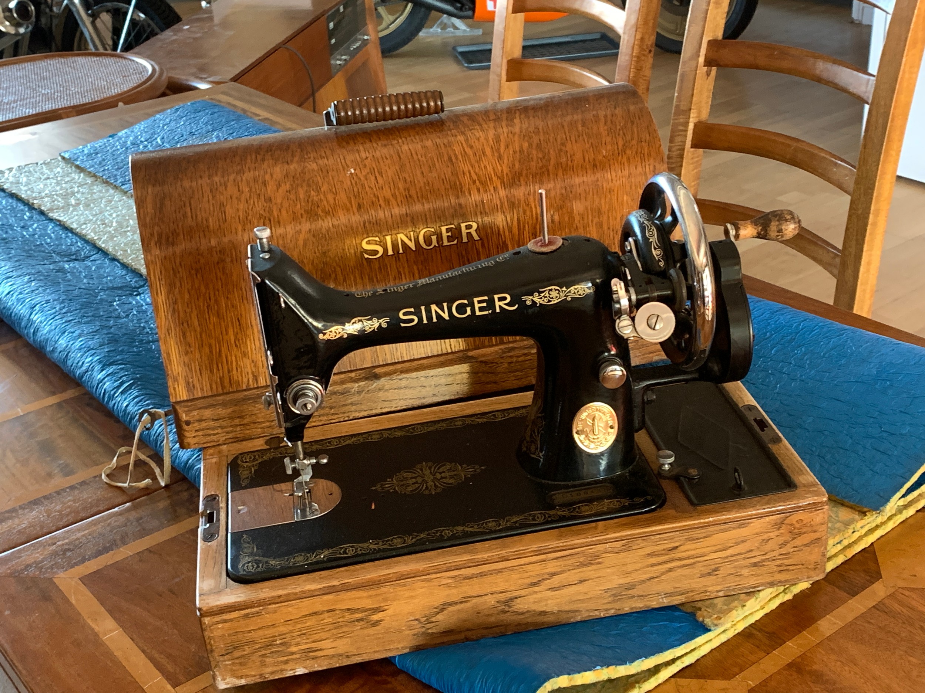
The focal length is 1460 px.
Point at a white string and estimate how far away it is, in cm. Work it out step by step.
Location: (136, 455)
Opposite edges: (125, 488), (164, 411)
Apparent size = sqrt((164 - 125)**2 + (488 - 411)**2) = 86 px
Actual size ~ 6.9 cm
Depth = focal length * actual size / apparent size = 1460 * 6.9 / 86 = 117.1 cm
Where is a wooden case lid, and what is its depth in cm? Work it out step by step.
Location: (372, 213)
Opposite edges: (150, 280), (653, 125)
Apparent size = sqrt((653 - 150)**2 + (280 - 125)**2) = 526 px
Actual size ~ 39.6 cm
Depth = focal length * actual size / apparent size = 1460 * 39.6 / 526 = 109.9 cm
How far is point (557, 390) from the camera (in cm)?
100.7
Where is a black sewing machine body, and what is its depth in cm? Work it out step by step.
Location: (505, 444)
Opposite edges: (232, 472), (750, 329)
Apparent size = sqrt((750 - 232)**2 + (472 - 329)**2) = 537 px
Actual size ~ 36.3 cm
Depth = focal length * actual size / apparent size = 1460 * 36.3 / 537 = 98.7 cm
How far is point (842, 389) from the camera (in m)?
1.146
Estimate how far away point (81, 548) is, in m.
1.090
